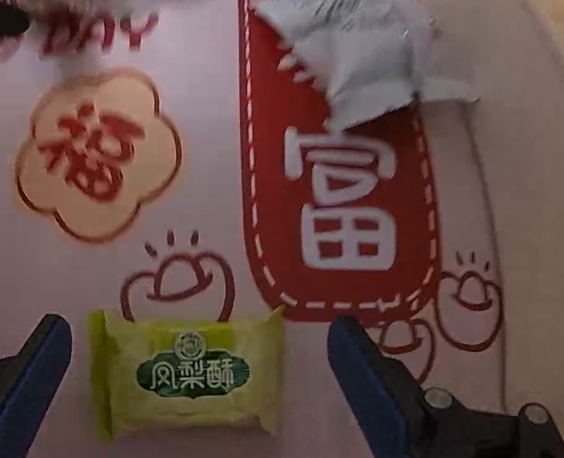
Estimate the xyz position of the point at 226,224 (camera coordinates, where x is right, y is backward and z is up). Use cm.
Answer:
(-2.3, -15.6, 0.2)

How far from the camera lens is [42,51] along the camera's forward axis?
17.1 centimetres

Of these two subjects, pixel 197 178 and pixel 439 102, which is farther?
pixel 439 102

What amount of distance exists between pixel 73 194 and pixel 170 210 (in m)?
0.045

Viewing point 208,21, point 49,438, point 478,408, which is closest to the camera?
point 49,438

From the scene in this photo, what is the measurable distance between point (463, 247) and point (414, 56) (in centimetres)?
8.9

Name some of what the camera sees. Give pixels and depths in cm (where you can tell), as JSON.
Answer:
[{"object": "small green packet", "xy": [186, 376], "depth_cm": 11.9}, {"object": "cream tray", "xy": [532, 172]}, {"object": "white crinkly bag", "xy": [362, 53], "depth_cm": 14.5}]

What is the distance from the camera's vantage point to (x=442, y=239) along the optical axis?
0.169 m

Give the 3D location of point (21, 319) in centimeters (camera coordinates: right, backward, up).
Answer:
(-10.5, -12.9, -3.9)

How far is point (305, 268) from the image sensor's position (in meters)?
0.155

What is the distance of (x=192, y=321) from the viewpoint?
141 millimetres

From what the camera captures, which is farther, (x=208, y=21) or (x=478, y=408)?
(x=208, y=21)

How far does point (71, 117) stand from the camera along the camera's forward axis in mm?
160

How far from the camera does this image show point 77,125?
0.524ft

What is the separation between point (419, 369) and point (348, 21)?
0.490ft

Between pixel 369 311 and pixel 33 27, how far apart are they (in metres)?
0.245

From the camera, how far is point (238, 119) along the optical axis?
17.3 cm

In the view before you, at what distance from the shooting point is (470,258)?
6.65 inches
